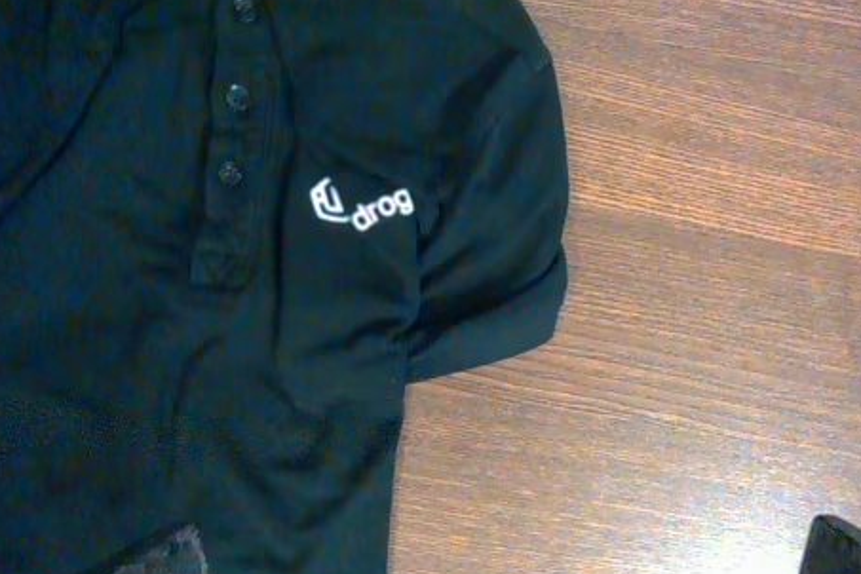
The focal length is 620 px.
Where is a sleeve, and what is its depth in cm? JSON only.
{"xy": [493, 263], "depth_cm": 29.5}
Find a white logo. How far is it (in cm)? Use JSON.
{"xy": [396, 206], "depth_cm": 28.6}
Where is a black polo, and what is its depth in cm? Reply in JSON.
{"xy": [234, 179], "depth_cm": 28.7}
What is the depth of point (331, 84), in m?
0.292
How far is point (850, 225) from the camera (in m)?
0.323
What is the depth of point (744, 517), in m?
0.320
